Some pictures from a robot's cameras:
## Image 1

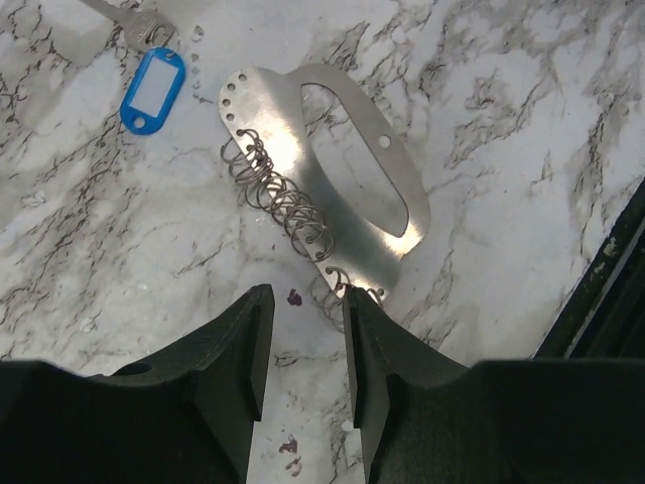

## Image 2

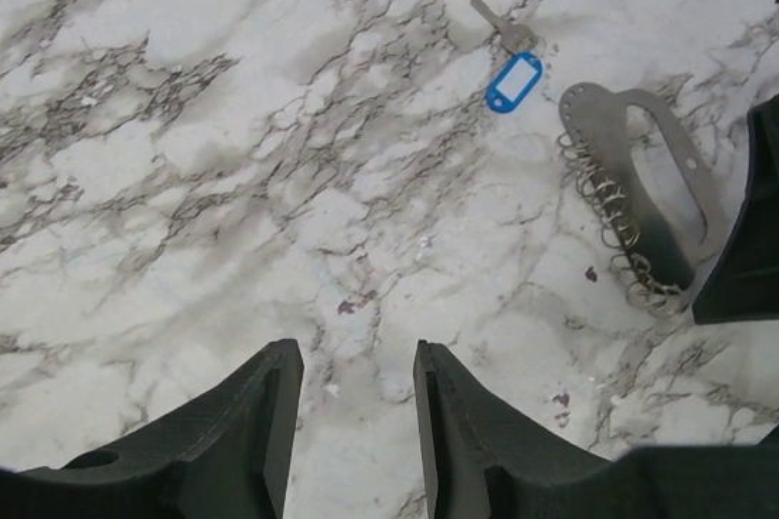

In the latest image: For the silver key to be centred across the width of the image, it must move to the left.
